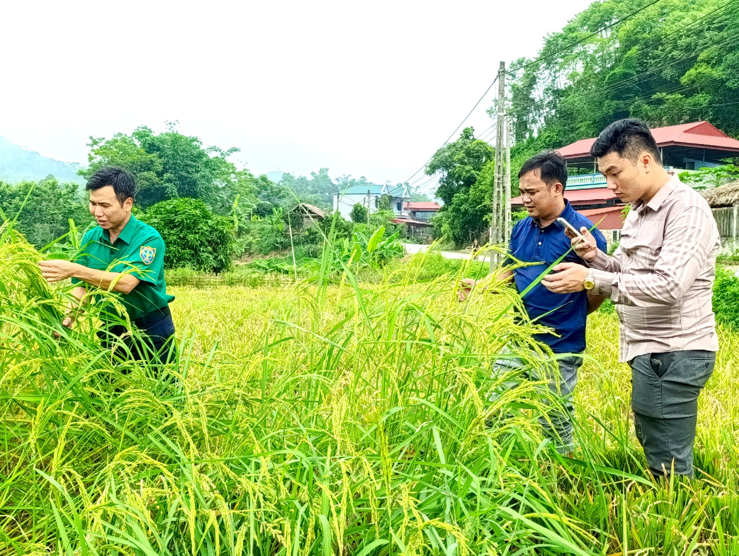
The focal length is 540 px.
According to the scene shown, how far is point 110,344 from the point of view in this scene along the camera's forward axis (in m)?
2.49

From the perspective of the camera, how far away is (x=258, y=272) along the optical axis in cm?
2027

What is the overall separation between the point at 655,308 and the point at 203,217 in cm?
2038

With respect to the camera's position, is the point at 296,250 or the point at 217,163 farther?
the point at 217,163

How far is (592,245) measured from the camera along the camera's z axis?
2389mm

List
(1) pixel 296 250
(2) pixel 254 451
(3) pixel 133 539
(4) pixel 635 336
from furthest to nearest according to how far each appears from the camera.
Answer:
(1) pixel 296 250 > (4) pixel 635 336 > (2) pixel 254 451 > (3) pixel 133 539

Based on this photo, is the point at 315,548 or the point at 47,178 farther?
the point at 47,178

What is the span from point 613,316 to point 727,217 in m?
16.9

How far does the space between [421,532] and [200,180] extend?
59.9 meters

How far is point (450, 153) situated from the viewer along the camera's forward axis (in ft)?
137

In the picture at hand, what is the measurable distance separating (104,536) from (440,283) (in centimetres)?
136

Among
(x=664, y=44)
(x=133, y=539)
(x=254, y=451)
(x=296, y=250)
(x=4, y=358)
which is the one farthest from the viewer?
(x=664, y=44)

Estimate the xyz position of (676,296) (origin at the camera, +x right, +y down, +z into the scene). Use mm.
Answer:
(1110, 67, 1936)

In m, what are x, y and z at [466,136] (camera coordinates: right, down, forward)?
(7.46, -10.84, 41.09)

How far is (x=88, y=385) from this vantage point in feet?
5.56

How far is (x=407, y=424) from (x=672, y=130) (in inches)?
1487

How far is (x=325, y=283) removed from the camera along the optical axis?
1.90 m

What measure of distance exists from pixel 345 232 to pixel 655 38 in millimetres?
35704

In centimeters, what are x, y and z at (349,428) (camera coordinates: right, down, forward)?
(-6, 45, 161)

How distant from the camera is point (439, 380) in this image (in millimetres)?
1646

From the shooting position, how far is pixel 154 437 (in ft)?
5.33

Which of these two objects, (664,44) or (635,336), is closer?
(635,336)

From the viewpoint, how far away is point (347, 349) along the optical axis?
177 centimetres
